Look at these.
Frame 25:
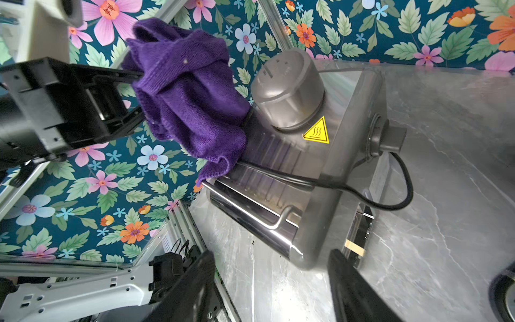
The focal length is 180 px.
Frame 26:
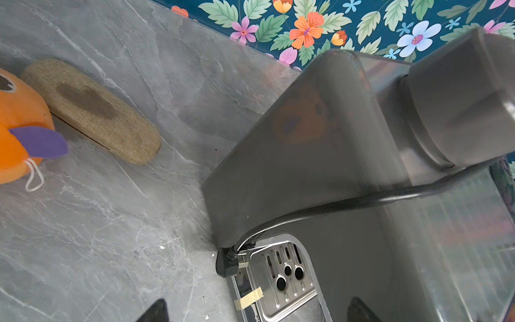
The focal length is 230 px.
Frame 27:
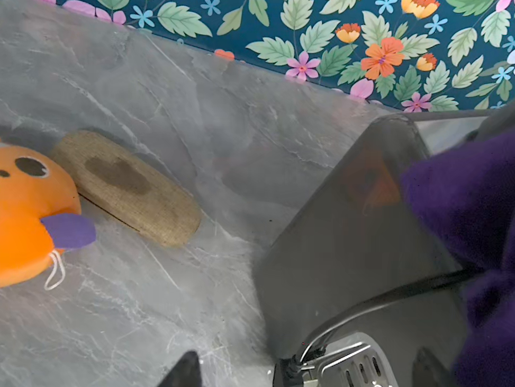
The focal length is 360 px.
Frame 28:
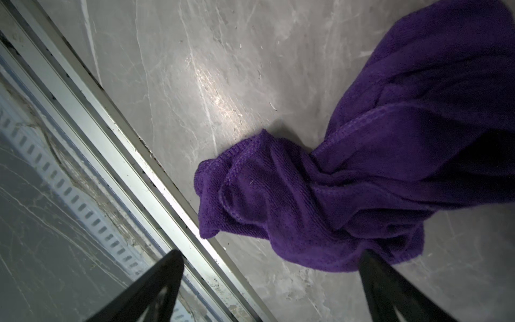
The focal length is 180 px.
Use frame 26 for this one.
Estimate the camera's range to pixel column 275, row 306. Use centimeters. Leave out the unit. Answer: 30.3
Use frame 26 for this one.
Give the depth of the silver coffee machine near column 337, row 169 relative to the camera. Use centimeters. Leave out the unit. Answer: 14.4
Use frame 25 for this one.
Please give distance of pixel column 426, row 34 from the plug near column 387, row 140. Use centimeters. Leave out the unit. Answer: 39.8
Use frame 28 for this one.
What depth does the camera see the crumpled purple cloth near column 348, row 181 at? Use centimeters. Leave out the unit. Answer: 12.3
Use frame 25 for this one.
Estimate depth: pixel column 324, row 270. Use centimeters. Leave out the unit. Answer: 17.6
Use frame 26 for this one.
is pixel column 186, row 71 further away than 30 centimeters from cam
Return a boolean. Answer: True
